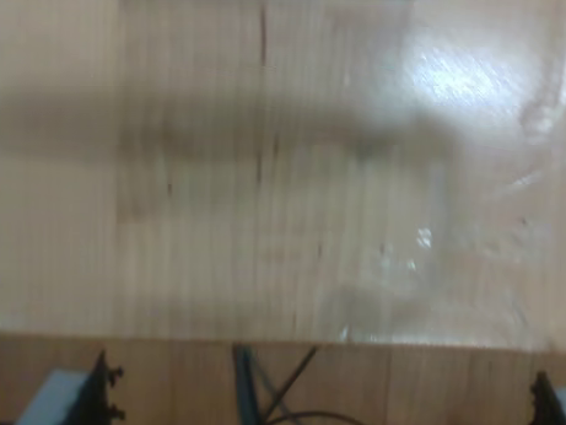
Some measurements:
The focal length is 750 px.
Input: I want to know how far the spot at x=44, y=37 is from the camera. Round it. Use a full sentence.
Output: From the viewpoint of this photo, the spot at x=44, y=37 is 22 cm away.
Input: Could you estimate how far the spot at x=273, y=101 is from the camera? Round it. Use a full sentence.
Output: The spot at x=273, y=101 has a depth from the camera of 22 cm.
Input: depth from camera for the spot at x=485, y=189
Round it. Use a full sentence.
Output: Measured from the camera, the spot at x=485, y=189 is 23 cm away.
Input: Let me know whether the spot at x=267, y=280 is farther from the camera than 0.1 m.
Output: Yes
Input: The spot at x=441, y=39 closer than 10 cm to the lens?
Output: No
